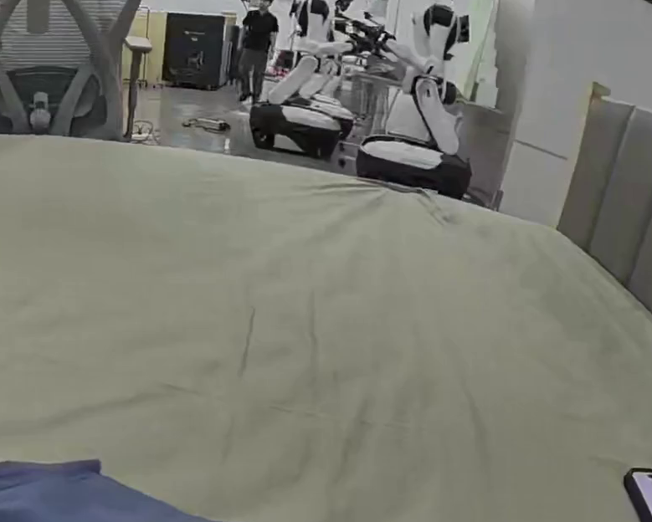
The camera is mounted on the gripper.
measured distance the surface at (105, 43) to the surface at (112, 114) (millimetres):
233
depth of the surface at (318, 309) (millimetres):
471
depth margin the surface at (112, 114) over the surface at (69, 344) (millimetres):
920
estimated 3D distance, the surface at (281, 278) to the surface at (318, 309) (millimetres):
65
distance from camera to the surface at (542, 32) (millimetres):
2639
dist the surface at (245, 374) to the surface at (542, 32) (millimetres):
3100
